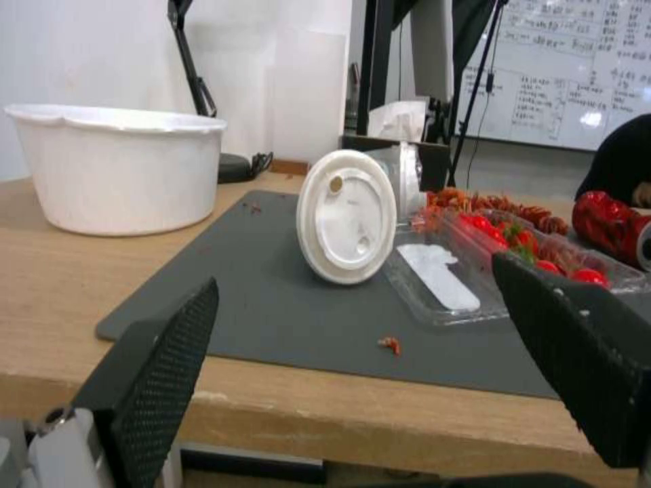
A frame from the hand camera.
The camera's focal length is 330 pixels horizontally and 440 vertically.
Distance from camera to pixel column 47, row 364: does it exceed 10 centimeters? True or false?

True

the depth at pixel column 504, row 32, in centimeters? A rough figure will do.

Along the camera's viewing axis, pixel column 504, row 32 is 223 centimeters out.

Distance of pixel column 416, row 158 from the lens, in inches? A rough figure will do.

Pixel column 416, row 158 is at a depth of 17 inches.

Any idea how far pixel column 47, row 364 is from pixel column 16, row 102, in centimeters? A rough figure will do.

The estimated distance from pixel column 16, row 102 to pixel column 47, row 364 is 89 centimeters.

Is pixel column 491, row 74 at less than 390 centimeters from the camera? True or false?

True

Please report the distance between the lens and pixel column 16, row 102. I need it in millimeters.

In camera coordinates, pixel column 16, row 102 has a depth of 791 millimeters.

